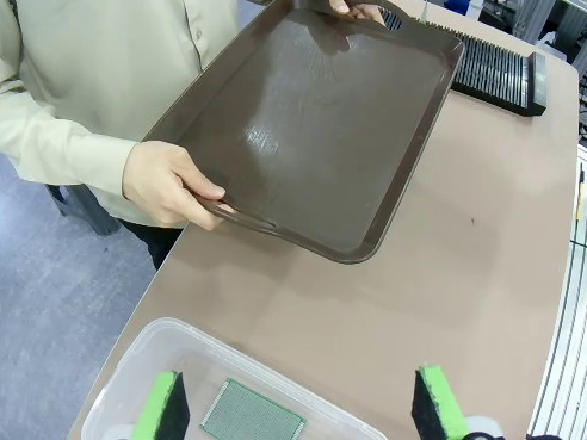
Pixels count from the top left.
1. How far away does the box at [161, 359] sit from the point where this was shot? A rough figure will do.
The image puts the box at [161, 359] at a depth of 538 millimeters.
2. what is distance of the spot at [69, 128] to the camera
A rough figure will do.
The range from the camera to the spot at [69, 128] is 433 millimeters.
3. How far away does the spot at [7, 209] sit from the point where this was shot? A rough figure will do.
The distance from the camera to the spot at [7, 209] comes out to 1664 millimeters.
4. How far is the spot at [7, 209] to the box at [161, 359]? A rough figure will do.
Measured in 3D, the distance from the spot at [7, 209] to the box at [161, 359] is 1609 millimeters.
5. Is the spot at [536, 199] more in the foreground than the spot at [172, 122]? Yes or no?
no
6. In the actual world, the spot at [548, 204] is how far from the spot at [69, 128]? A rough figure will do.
The straight-line distance between the spot at [548, 204] and the spot at [69, 128] is 750 millimeters.
